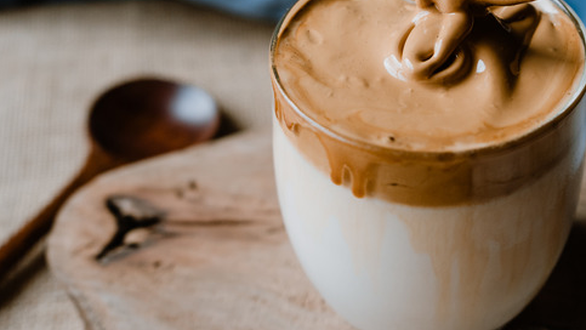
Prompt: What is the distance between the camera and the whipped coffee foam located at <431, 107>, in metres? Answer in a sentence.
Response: Relative to the camera, the whipped coffee foam located at <431, 107> sits at a depth of 0.316 metres.

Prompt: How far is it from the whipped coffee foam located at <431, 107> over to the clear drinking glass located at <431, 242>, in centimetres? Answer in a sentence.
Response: The whipped coffee foam located at <431, 107> and the clear drinking glass located at <431, 242> are 3.5 centimetres apart.

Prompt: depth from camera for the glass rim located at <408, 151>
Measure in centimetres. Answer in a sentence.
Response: The z-distance from the camera to the glass rim located at <408, 151> is 30.0 centimetres.

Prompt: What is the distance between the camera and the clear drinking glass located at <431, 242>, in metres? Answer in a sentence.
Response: The clear drinking glass located at <431, 242> is at a depth of 0.317 metres.

